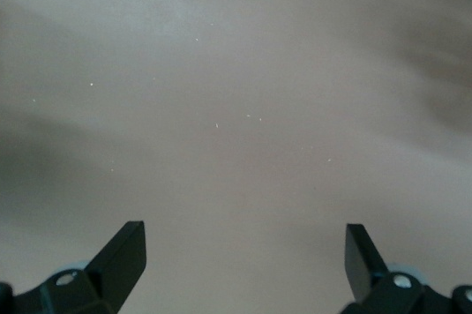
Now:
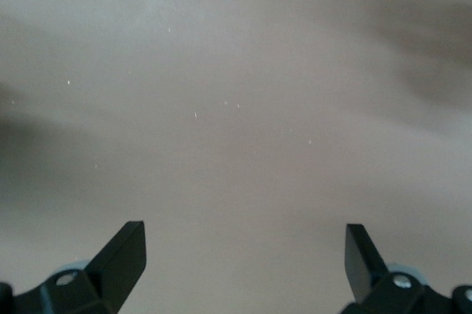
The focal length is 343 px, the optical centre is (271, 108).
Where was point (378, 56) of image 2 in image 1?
[402, 79]
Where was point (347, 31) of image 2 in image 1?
[373, 53]
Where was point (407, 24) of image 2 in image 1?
[433, 50]
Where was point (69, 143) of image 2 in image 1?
[87, 145]
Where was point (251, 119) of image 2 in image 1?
[272, 133]
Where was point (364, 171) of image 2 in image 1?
[381, 193]
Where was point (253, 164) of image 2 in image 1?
[271, 178]
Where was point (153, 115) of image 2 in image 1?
[174, 122]
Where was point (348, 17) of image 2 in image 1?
[375, 39]
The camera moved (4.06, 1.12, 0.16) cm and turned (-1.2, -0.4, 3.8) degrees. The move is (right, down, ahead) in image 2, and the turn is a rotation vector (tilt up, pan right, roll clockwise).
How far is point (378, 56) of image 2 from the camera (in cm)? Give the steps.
In image 1: (402, 79)
Lens distortion: small
With the camera's turn undone = (402, 79) rotated by (1.2, 0.4, -3.8) degrees = (403, 63)
Parallax in x = 403 - 378 = 25 px
Pixels from centre = 403 - 271 = 132 px
Depth = (focal length · move right - pixels from centre · move ahead) / parallax = (343 · 4.06 - 132 · 0.16) / 25 = (1392.58 - 21.12) / 25 = 1371.46 / 25 = 54.9 cm
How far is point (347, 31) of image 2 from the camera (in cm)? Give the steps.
In image 1: (373, 53)
Lens distortion: small
With the camera's turn undone = (373, 53) rotated by (1.2, 0.4, -3.8) degrees = (372, 39)
Parallax in x = 372 - 347 = 25 px
Pixels from centre = 372 - 271 = 101 px
Depth = (focal length · move right - pixels from centre · move ahead) / parallax = (343 · 4.06 - 101 · 0.16) / 25 = (1392.58 - 16.16) / 25 = 1376.42 / 25 = 55.1 cm
